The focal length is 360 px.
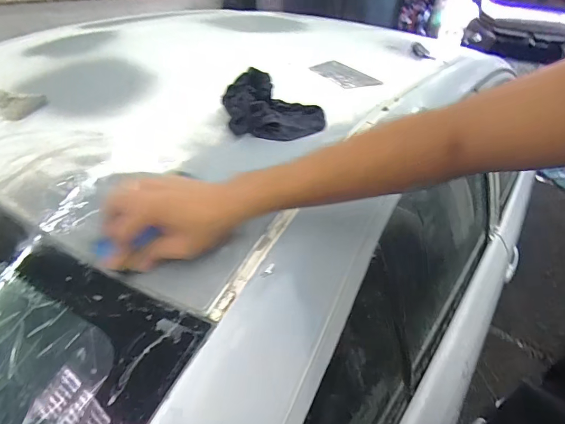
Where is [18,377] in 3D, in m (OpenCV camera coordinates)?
(-0.255, 0.160, 0.349)

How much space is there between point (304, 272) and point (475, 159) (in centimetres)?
22.0

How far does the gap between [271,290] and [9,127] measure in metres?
0.493

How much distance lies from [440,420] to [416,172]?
50.1 cm

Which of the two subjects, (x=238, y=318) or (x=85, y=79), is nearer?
(x=238, y=318)

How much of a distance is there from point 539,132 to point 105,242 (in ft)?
1.402

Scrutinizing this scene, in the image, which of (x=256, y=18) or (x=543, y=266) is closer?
(x=256, y=18)

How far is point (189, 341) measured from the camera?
369mm

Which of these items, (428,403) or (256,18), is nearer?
(428,403)

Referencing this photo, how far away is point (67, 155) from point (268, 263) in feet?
1.110

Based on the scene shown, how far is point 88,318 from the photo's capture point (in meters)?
0.379

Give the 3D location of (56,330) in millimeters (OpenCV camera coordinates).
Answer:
(-232, 121, 372)

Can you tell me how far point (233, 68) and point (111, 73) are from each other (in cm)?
48.6

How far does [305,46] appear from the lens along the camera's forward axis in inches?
42.31

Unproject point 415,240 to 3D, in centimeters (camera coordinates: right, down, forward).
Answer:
(38.0, 8.2, 104.0)

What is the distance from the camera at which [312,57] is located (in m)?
1.128

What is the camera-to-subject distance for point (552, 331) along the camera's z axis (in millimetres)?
2062

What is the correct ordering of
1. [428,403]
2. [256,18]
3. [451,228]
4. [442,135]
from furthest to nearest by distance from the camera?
[256,18] → [451,228] → [428,403] → [442,135]

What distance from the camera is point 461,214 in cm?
101.0

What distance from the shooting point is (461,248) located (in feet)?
3.404

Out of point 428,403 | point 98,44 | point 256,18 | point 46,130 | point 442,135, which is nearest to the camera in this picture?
point 442,135

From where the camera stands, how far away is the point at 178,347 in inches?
14.40

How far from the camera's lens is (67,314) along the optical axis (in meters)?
0.381
